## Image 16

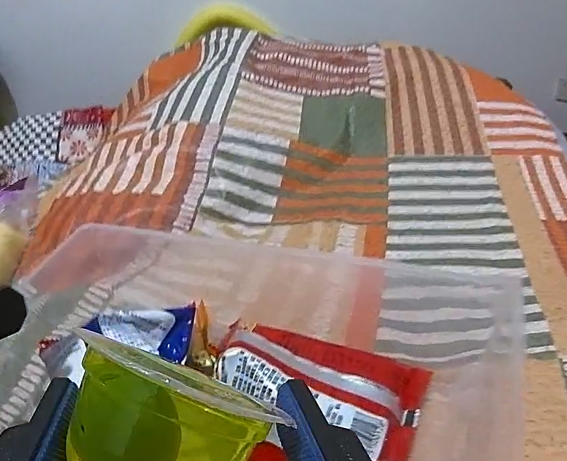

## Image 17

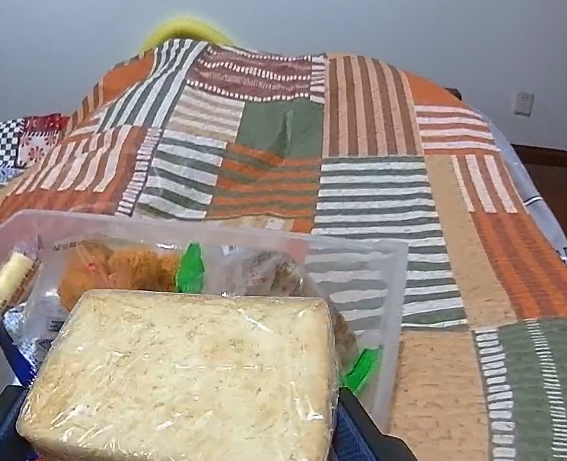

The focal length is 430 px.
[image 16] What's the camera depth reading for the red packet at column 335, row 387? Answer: Approximately 189 mm
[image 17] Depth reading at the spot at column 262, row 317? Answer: Approximately 109 mm
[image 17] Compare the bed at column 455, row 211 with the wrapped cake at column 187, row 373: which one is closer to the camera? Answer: The wrapped cake
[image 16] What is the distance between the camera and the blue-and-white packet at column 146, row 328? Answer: Approximately 197 mm
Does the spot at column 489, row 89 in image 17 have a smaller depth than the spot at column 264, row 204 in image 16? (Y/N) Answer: N
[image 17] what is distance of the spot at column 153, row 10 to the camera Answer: Approximately 1283 mm
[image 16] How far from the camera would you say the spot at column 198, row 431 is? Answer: Approximately 89 mm
